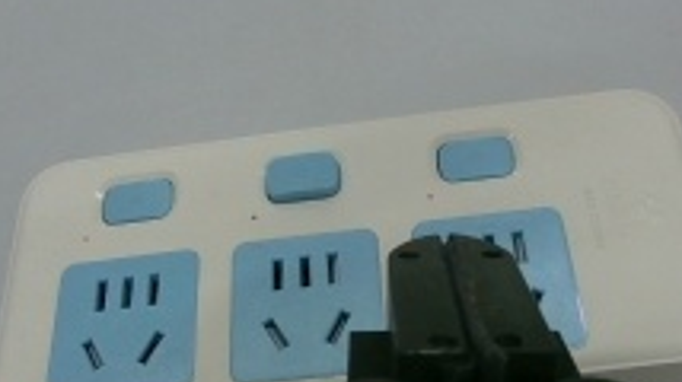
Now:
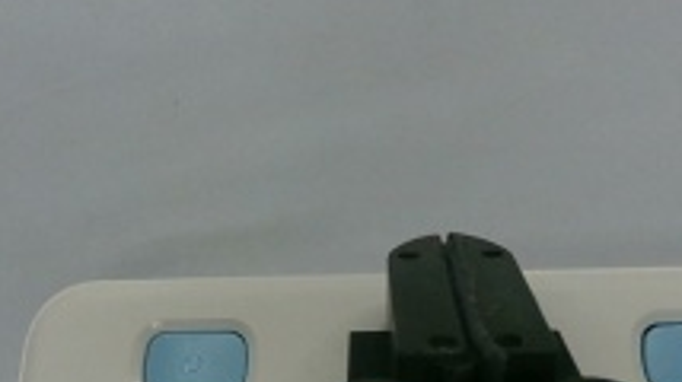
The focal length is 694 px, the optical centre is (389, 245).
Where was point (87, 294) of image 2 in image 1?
[63, 169]
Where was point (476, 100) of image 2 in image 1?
[348, 53]
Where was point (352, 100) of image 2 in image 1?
[258, 62]
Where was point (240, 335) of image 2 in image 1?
[169, 180]
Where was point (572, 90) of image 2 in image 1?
[416, 41]
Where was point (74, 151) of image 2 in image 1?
[55, 114]
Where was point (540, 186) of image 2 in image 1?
[394, 103]
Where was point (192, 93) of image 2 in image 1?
[142, 69]
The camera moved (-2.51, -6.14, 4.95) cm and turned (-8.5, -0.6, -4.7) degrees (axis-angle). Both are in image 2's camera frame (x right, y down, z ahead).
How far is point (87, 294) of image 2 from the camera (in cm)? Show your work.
Match in image 1: (63, 169)
Lens distortion: small
Corrected for the turn = (63, 169) rotated by (8.5, 0.6, 4.7) degrees = (74, 36)
Shift in y = 36 − 294 = -258 px
Pixels from centre = 36 − 245 = -209 px
Depth = (focal length × move down − pixels from centre × move ahead) / shift = (694 × (-6.14) − (-209) × 4.95) / (-258) = (-4261.16 − (-1034.55)) / (-258) = -3226.61 / (-258) = 12.5 cm
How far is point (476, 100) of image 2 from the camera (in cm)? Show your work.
Match in image 1: (348, 53)
Lens distortion: small
Corrected for the turn = (348, 53) rotated by (8.5, 0.6, 4.7) degrees = (374, -66)
Shift in y = -66 − 100 = -166 px
Pixels from centre = -66 − 245 = -311 px
Depth = (focal length × move down − pixels from centre × move ahead) / shift = (694 × (-6.14) − (-311) × 4.95) / (-166) = (-4261.16 − (-1539.45)) / (-166) = -2721.71 / (-166) = 16.4 cm
